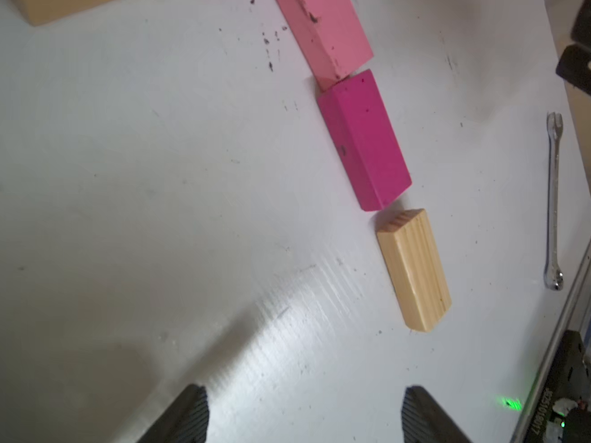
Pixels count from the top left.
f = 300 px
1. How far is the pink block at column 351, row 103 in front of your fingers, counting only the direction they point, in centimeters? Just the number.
9.0
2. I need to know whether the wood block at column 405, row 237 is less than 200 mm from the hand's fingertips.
Yes.
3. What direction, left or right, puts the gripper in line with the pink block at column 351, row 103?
right
